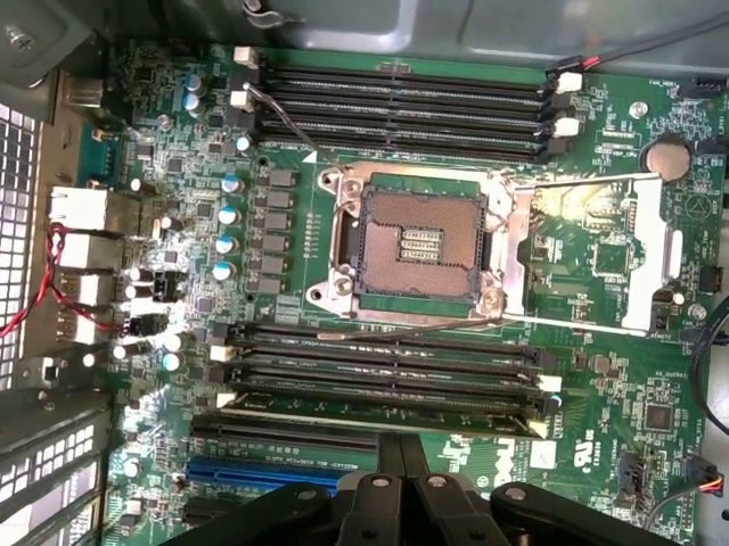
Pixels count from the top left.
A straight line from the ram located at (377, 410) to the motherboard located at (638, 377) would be 12.6 cm long.
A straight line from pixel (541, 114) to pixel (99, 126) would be 21.2 cm long.
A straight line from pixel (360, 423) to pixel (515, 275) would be 9.6 cm long.
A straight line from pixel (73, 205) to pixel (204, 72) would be 8.9 cm long.
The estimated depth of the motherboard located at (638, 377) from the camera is 21.3 cm.
